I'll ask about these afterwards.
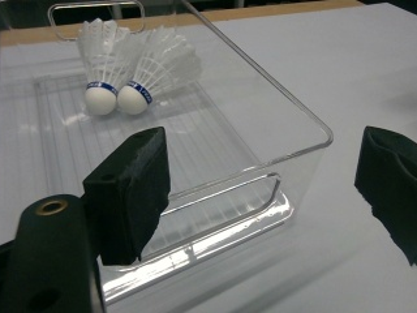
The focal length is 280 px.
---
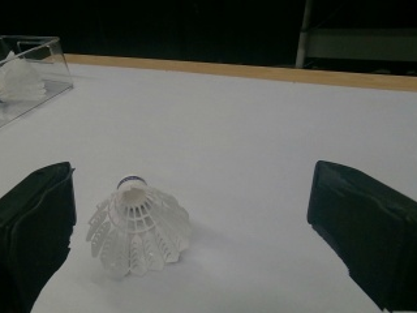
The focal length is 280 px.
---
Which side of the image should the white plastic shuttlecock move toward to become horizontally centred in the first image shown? right
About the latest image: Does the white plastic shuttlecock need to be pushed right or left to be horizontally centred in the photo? right
